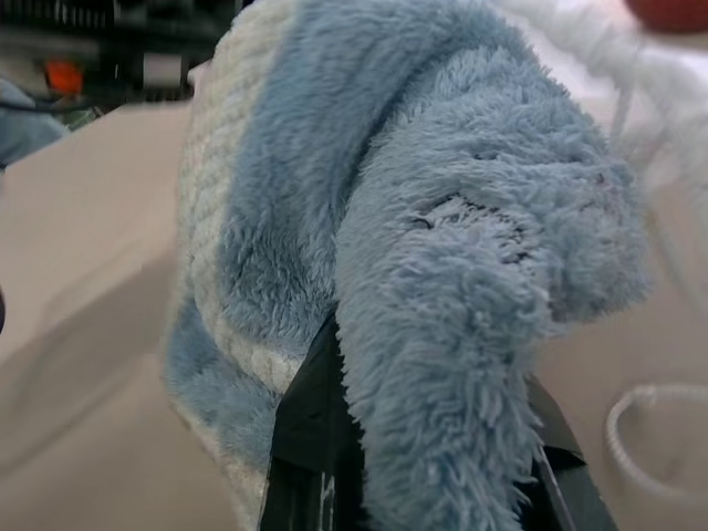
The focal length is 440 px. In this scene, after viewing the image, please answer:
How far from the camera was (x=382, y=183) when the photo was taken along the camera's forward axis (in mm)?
68

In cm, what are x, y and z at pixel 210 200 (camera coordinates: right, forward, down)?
(-2.9, 9.1, -1.3)

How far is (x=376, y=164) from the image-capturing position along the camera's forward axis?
72mm

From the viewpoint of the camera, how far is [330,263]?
8.0 cm

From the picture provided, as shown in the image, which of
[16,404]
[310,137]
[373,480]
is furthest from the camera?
[16,404]

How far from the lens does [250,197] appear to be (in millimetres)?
85

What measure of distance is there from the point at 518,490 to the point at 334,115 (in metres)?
0.065

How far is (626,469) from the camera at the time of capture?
0.117 m

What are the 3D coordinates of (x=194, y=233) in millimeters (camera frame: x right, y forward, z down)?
(-33, 95, -7)

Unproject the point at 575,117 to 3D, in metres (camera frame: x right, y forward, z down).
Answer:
(0.033, 0.062, -0.021)

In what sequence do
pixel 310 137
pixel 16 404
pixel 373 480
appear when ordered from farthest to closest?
pixel 16 404
pixel 310 137
pixel 373 480

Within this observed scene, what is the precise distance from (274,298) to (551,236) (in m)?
0.054

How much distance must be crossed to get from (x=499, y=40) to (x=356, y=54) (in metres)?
0.024

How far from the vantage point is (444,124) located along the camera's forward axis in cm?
6.6

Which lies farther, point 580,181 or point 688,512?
point 688,512

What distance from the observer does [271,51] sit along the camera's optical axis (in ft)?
0.266

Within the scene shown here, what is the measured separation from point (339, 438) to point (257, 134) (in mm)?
56

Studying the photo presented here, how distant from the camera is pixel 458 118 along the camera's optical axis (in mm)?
66

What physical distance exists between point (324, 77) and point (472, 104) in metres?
0.027

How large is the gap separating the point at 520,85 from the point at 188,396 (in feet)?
0.299

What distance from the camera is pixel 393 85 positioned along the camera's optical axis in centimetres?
7.6

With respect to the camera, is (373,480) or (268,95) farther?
(268,95)

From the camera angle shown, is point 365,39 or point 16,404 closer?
point 365,39
